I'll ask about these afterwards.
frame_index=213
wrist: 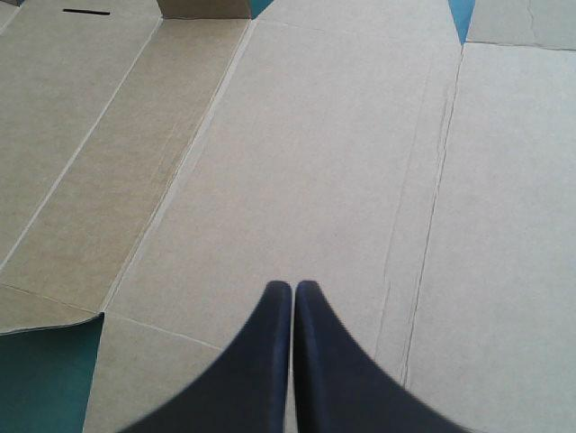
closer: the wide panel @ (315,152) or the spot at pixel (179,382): spot at pixel (179,382)
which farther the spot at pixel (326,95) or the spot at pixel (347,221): spot at pixel (326,95)
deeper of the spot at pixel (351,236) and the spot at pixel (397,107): spot at pixel (397,107)
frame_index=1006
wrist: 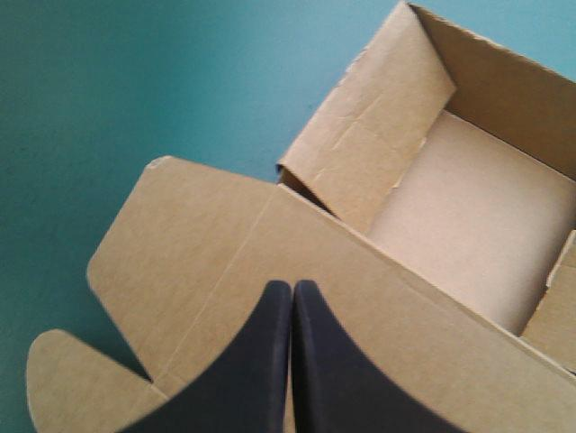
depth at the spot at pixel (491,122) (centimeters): 43.1
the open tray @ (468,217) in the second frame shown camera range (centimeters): 41.7
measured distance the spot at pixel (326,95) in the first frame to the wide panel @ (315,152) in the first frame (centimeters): 5.6
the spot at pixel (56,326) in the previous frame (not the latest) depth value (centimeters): 28.2
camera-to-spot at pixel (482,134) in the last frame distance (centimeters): 44.6
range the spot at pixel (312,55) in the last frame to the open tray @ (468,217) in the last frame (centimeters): 23.0
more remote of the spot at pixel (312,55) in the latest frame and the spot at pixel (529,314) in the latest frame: spot at pixel (312,55) in the latest frame
